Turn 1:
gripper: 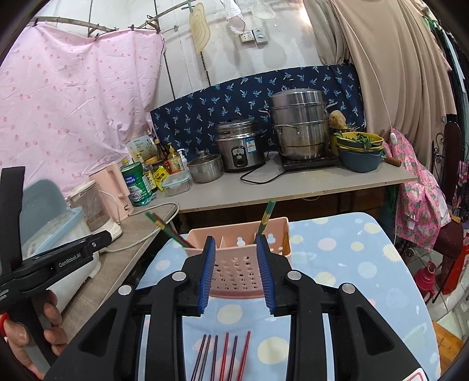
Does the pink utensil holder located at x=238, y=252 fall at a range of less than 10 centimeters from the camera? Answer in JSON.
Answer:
{"answer": false}
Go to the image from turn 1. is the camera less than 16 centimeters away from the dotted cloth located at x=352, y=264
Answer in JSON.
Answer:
{"answer": false}
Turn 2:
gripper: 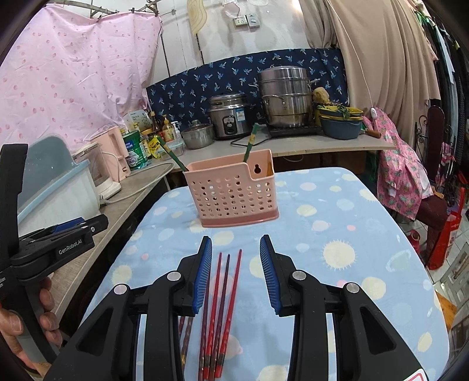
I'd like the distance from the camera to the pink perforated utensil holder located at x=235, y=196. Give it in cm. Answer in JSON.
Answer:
{"answer_cm": 38.1}
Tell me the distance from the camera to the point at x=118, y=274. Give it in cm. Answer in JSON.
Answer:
{"answer_cm": 33.2}
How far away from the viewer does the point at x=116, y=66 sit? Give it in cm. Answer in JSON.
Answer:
{"answer_cm": 73.5}
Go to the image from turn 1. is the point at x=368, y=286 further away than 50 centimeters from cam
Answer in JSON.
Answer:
{"answer": false}
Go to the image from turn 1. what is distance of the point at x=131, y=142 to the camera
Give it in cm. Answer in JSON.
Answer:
{"answer_cm": 99.7}
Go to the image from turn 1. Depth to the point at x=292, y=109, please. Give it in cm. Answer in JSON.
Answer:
{"answer_cm": 68.5}
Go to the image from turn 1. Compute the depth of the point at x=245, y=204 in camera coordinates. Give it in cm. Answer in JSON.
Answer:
{"answer_cm": 66.0}
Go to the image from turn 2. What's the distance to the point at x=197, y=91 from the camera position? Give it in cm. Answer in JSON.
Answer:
{"answer_cm": 110.4}
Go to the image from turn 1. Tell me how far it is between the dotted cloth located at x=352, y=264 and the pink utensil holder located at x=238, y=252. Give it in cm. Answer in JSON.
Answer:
{"answer_cm": 26.7}
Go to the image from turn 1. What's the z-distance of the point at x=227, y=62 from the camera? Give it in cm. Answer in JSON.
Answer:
{"answer_cm": 100.4}
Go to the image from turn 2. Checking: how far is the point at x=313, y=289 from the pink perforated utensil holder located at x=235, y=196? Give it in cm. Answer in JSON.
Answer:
{"answer_cm": 32.1}
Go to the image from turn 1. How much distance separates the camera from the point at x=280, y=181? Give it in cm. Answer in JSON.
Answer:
{"answer_cm": 74.1}
